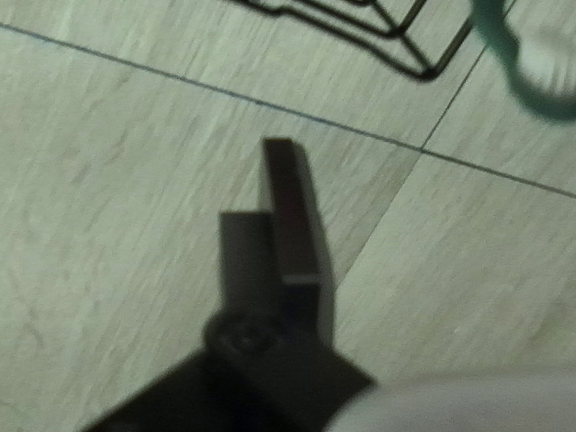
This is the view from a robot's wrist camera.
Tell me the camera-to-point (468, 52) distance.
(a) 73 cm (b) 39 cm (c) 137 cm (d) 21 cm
b
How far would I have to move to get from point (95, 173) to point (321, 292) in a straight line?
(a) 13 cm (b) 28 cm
b
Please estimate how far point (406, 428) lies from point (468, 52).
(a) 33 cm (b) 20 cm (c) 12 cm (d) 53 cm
a
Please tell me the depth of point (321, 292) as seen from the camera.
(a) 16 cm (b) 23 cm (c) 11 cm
c
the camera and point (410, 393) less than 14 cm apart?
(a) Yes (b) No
a
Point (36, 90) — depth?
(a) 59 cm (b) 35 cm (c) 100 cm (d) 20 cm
b
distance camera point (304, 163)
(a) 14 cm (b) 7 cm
a
